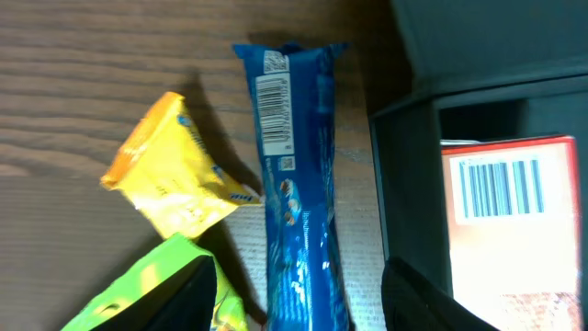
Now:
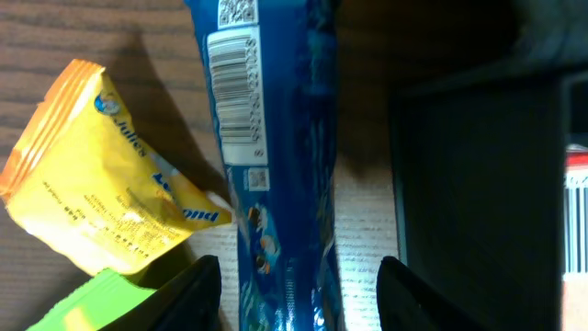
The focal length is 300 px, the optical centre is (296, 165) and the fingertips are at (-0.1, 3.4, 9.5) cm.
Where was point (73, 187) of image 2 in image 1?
[163, 172]
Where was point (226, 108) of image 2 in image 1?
[267, 120]
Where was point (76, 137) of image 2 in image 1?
[165, 140]
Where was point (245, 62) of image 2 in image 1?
[280, 93]
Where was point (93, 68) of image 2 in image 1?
[175, 97]
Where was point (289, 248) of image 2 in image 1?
[306, 206]
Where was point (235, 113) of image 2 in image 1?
[273, 123]
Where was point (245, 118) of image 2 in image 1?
[280, 126]
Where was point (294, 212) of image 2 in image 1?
[309, 185]
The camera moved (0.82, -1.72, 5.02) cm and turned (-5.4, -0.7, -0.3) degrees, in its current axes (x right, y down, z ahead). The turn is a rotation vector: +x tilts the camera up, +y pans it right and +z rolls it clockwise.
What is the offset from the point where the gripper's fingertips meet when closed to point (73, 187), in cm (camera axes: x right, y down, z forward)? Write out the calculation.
Same point in image 1: (163, 172)
Lens distortion: small
Without the rotation = (163, 172) rotated by (5.4, 0.7, 0.3) degrees = (167, 143)
Shift in x = 167 − 73 = 94 px
Pixels from centre = 167 − 296 = -129 px
Depth = (focal length × move right − pixels from centre × move ahead) ÷ shift = (300 × 0.82 − (-129) × 5.02) ÷ 94 = (246 − (-647.58)) ÷ 94 = 893.58 ÷ 94 = 9.5 cm
Right of the camera = (x − centre x) × depth ÷ focal length = (73 − 296) × 9.5 ÷ 300 = -7.1 cm
Down from the camera = (y − centre y) × depth ÷ focal length = (187 − 165) × 9.5 ÷ 300 = 0.7 cm
Offset = (right, down, depth) − fingertips = (-7.1, 0.7, 9.5) − (-0.1, 3.4, 9.5) = (-7.0, -2.7, 0.0) cm
Between the fingers? no
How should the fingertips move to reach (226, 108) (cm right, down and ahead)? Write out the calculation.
Same point in image 1: (267, 120)
Lens distortion: small
Without the rotation = (267, 120) rotated by (5.4, 0.7, 0.3) degrees = (270, 91)
Shift in x = 270 − 226 = 44 px
Pixels from centre = 270 − 296 = -26 px
Depth = (focal length × move right − pixels from centre × move ahead) ÷ shift = (300 × 0.82 − (-26) × 5.02) ÷ 44 = (246 − (-130.52)) ÷ 44 = 376.52 ÷ 44 = 8.6 cm
Right of the camera = (x − centre x) × depth ÷ focal length = (226 − 296) × 8.6 ÷ 300 = -2.0 cm
Down from the camera = (y − centre y) × depth ÷ focal length = (108 − 165) × 8.6 ÷ 300 = -1.6 cm
Offset = (right, down, depth) − fingertips = (-2.0, -1.6, 8.6) − (-0.1, 3.4, 9.5) = (-1.9, -5.0, -0.9) cm
Between the fingers? no
